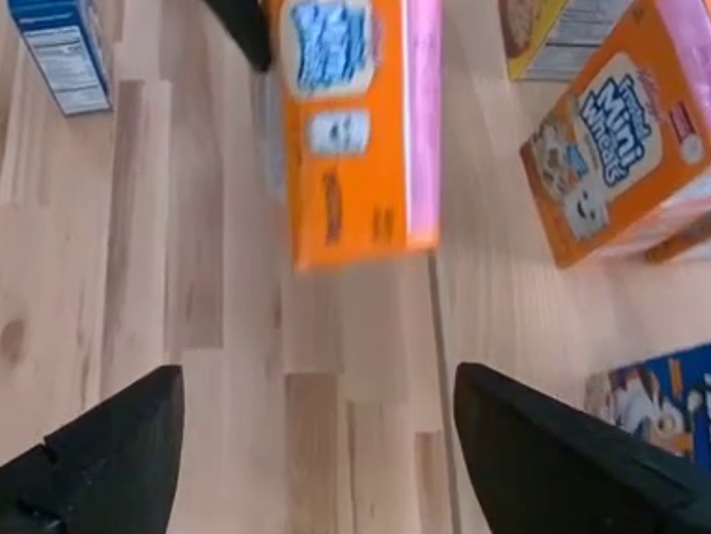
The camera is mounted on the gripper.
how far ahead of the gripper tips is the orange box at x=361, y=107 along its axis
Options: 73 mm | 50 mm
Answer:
50 mm
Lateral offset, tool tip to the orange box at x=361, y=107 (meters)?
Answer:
0.011 m right
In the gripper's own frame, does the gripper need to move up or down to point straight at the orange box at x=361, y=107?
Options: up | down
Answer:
up
